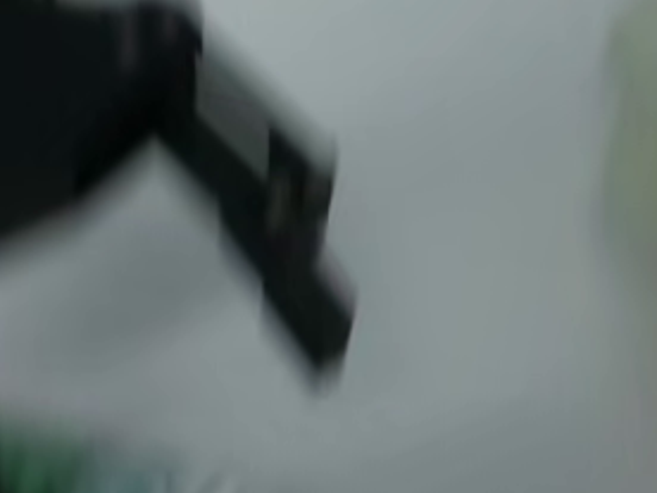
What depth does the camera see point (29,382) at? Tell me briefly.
Relative to the camera, point (29,382) sits at a depth of 17.9 inches.

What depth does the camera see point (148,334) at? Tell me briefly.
Relative to the camera, point (148,334) sits at a depth of 18.0 inches.

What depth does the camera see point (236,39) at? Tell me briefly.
Relative to the camera, point (236,39) sits at a depth of 21.6 inches.

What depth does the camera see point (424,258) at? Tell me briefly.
Relative to the camera, point (424,258) sits at a depth of 17.8 inches.

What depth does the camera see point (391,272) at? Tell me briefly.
Relative to the camera, point (391,272) sits at a depth of 17.8 inches.

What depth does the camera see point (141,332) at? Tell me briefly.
Relative to the camera, point (141,332) sits at a depth of 18.0 inches.

